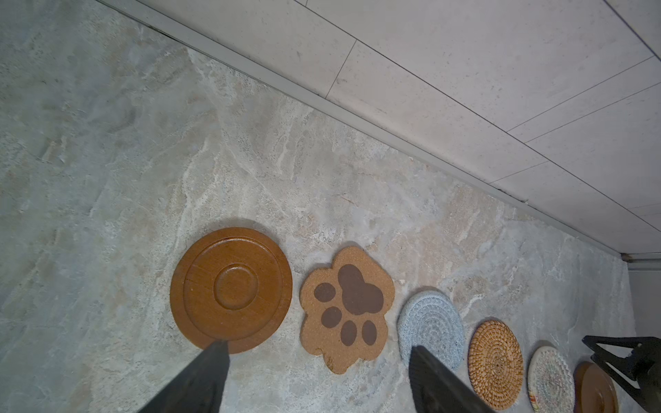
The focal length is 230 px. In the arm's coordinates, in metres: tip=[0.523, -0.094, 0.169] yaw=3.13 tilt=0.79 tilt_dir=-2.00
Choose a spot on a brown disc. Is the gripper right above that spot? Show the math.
Brown disc: at (230, 288)
Spot straight below the gripper: (266, 305)
Gap right in the image: about -0.035 m
Gap up in the image: about 0.016 m
Image right, in the arm's axes = (cos(yaw), sin(yaw)) = (cos(3.13), sin(3.13)) = (-1.000, 0.012)
Image up, in the arm's axes = (-sin(yaw), cos(yaw)) = (-0.012, -1.000)
Move = gap right * image right + gap up * image up = -0.035 * (-1.000, 0.012) + 0.016 * (-0.012, -1.000) = (0.035, -0.016) m
Goal = tip + move = (0.523, -0.094) + (0.035, -0.016) = (0.558, -0.110) m
Distance to move = sqrt(0.035^2 + (-0.016)^2) = 0.038 m
Lined up (within 0.02 m)? 0.038 >= 0.02, so no
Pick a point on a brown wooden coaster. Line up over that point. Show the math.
Brown wooden coaster: at (347, 293)
Spot straight below the gripper: (266, 305)
Gap right in the image: about 0.090 m
Gap up in the image: about 0.008 m
Image right, in the arm's axes = (cos(yaw), sin(yaw)) = (cos(3.13), sin(3.13)) = (-1.000, 0.012)
Image up, in the arm's axes = (-sin(yaw), cos(yaw)) = (-0.012, -1.000)
Move = gap right * image right + gap up * image up = 0.090 * (-1.000, 0.012) + 0.008 * (-0.012, -1.000) = (-0.090, -0.007) m
Goal = tip + move = (0.523, -0.094) + (-0.090, -0.007) = (0.433, -0.101) m
Distance to move = sqrt((-0.090)^2 + (-0.007)^2) = 0.090 m
Lined up already (within 0.02 m)? 0.090 >= 0.02, so no
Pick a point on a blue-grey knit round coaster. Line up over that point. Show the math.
Blue-grey knit round coaster: at (430, 326)
Spot straight below the gripper: (266, 305)
Gap right in the image: about 0.209 m
Gap up in the image: about -0.034 m
Image right, in the arm's axes = (cos(yaw), sin(yaw)) = (cos(3.13), sin(3.13)) = (-1.000, 0.012)
Image up, in the arm's axes = (-sin(yaw), cos(yaw)) = (-0.012, -1.000)
Move = gap right * image right + gap up * image up = 0.209 * (-1.000, 0.012) + (-0.034) * (-0.012, -1.000) = (-0.209, 0.037) m
Goal = tip + move = (0.523, -0.094) + (-0.209, 0.037) = (0.314, -0.057) m
Distance to move = sqrt((-0.209)^2 + 0.037^2) = 0.212 m
Lined up already (within 0.02 m)? 0.212 >= 0.02, so no
